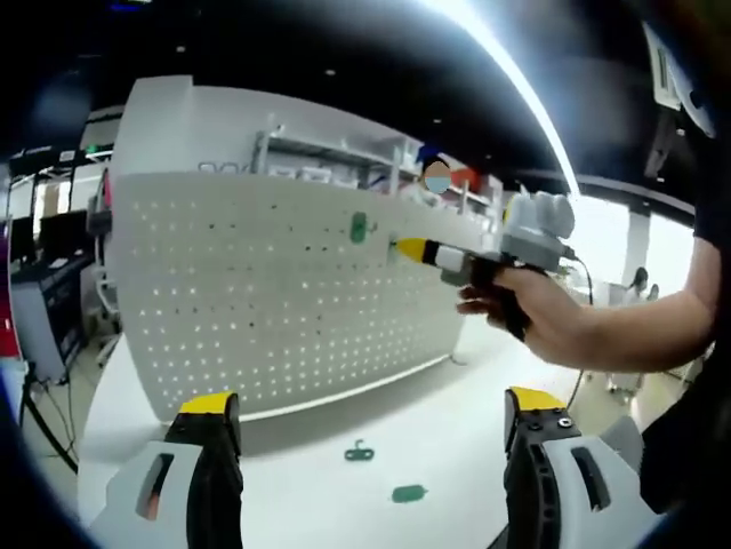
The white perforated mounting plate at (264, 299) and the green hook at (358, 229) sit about 16.8 cm from each other.
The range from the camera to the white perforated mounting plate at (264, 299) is 30.1 cm.
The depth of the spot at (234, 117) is 195.5 cm.
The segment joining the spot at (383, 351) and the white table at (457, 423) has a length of 20.8 cm.
